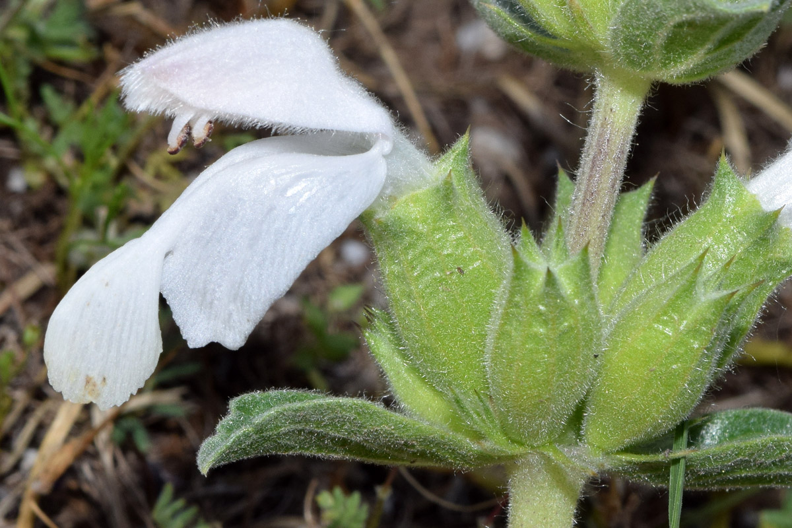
**Question:** Let's figure out how wide the plant stem at pixel (603, 162) is. (in m) Reply in plain English.
**Answer:** I'd say 0.004 m.

**Question:** How far are the green leaf at pixel (336, 433) and the plant stem at pixel (603, 162) from each other? (in m) Reply in plain English.
**Answer:** 0.035 m

**Question:** width of the flower petal at pixel (252, 80)? (in m) Reply in plain English.
**Answer:** 0.009 m

**Question:** Estimate the camera's range to the flower petal at pixel (252, 80). (in m) Reply in plain English.
**Answer:** It's roughly 0.106 m from the lens.

**Question:** What distance separates the plant stem at pixel (603, 162) from the camera? (in m) Reply in plain English.
**Answer:** The depth is 0.115 m.

